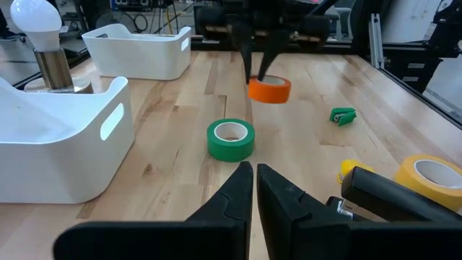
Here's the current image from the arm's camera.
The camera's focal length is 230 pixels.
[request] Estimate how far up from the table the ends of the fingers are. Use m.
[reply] The fingertips are 0.12m off the table.
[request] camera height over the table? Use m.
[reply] The lens's height over the table is 0.19m.
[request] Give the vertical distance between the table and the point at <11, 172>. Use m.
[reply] The point at <11, 172> is 0.05m above the table.
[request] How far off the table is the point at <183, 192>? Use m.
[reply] Relative to the table, the height of the point at <183, 192> is 0.00m.
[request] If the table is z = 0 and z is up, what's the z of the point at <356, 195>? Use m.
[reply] Relative to the table, the height of the point at <356, 195> is 0.04m.
